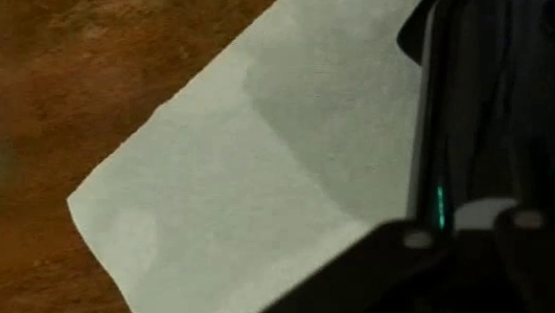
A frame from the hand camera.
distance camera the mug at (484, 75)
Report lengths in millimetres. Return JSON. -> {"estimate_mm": 159}
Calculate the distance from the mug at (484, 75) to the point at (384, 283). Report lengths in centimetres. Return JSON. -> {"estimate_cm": 6.7}
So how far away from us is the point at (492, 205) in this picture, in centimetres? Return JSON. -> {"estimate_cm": 14.6}
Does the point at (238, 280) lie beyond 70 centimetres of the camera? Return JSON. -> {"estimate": false}
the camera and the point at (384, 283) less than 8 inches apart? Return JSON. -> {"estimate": true}
